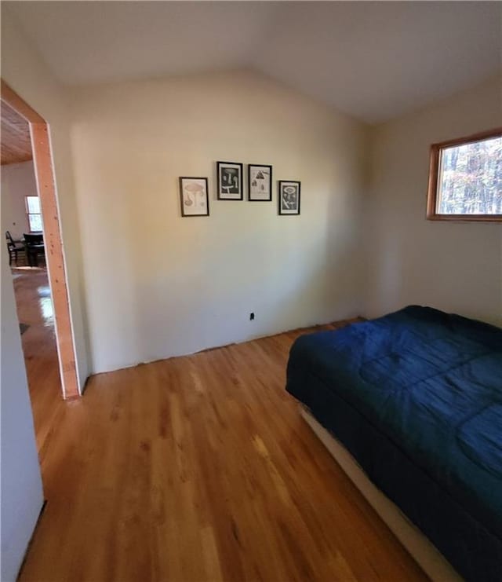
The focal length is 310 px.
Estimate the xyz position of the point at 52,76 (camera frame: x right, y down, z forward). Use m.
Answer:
(-1.34, -1.44, 2.09)

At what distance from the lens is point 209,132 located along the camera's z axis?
290cm

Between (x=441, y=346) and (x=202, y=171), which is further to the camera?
(x=202, y=171)

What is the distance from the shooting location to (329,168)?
3.60 m

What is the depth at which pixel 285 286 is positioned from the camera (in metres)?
3.63

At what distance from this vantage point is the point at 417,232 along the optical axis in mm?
3271

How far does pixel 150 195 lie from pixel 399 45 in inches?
88.2

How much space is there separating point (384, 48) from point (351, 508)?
9.89 ft

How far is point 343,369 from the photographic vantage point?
1.79 metres

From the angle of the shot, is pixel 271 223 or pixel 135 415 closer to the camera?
pixel 135 415

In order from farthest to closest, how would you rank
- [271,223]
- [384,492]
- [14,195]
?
[14,195] > [271,223] > [384,492]

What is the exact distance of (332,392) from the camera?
1.76 metres

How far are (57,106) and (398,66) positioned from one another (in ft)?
8.56

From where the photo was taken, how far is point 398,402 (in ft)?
4.89

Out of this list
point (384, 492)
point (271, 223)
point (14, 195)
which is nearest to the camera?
point (384, 492)

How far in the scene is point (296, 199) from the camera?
11.3 ft

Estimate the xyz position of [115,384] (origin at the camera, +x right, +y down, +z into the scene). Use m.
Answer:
(-1.17, 0.81, 2.69)

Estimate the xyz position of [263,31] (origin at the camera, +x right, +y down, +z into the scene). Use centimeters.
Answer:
(9, -194, 232)

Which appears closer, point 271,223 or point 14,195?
point 271,223

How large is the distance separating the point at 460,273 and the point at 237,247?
2.14 m

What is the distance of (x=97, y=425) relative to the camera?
2.16 meters

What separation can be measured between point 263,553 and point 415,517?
654mm

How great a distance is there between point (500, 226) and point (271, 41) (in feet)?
7.78
